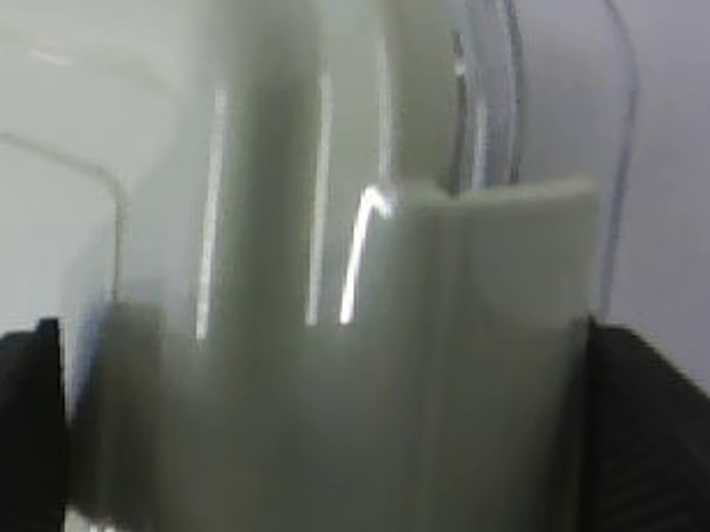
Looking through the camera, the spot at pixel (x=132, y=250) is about 106 millimetres away.
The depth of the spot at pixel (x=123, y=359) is 109 millimetres.
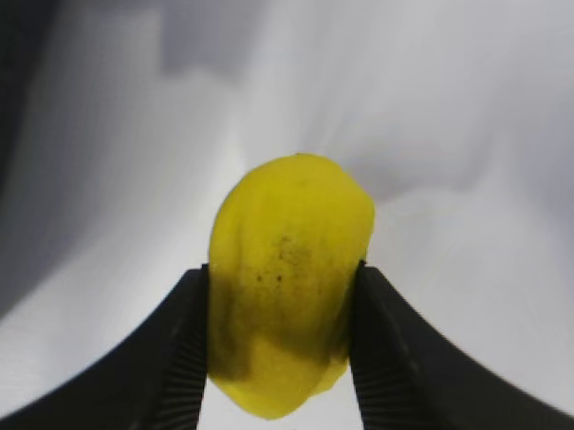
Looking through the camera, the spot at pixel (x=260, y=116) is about 190 millimetres away.
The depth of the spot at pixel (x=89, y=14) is 186 millimetres.
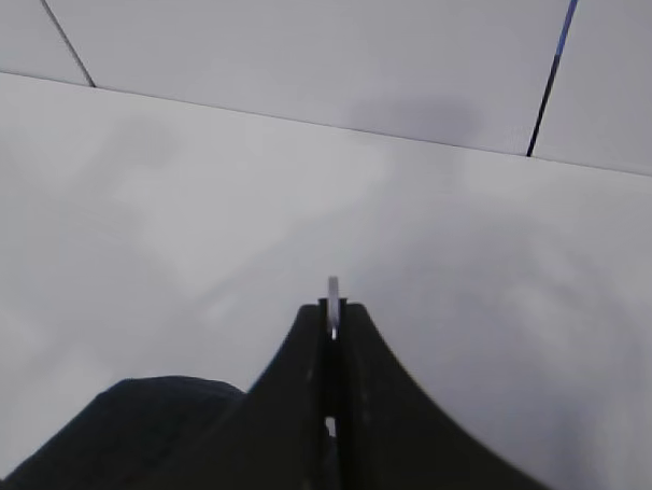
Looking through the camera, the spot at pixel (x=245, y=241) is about 380 millimetres away.
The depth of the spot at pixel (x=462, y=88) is 352 millimetres.
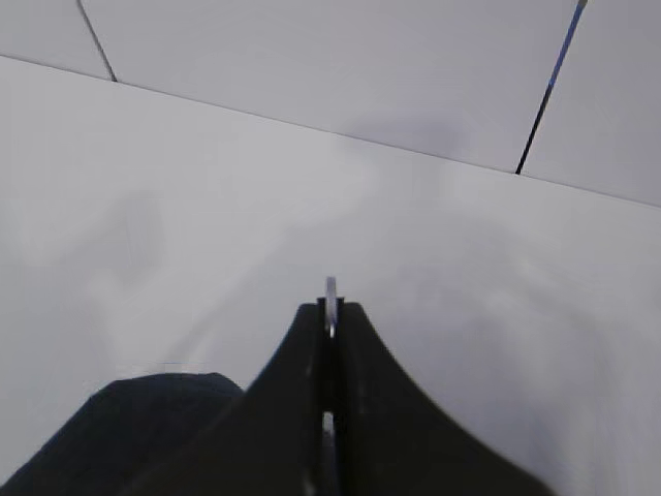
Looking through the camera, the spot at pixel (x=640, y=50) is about 293 millimetres away.
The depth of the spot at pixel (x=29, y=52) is 519 millimetres.
